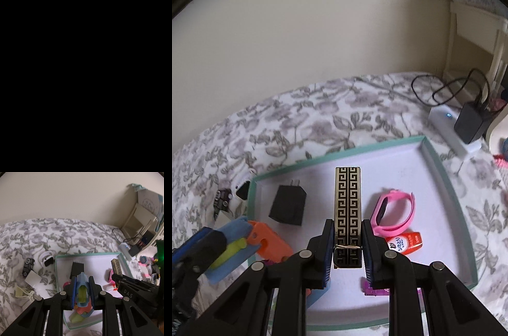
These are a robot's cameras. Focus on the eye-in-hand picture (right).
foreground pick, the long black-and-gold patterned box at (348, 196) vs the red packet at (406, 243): the long black-and-gold patterned box
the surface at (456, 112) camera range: 27.1 centimeters
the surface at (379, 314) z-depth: 12.8 centimeters
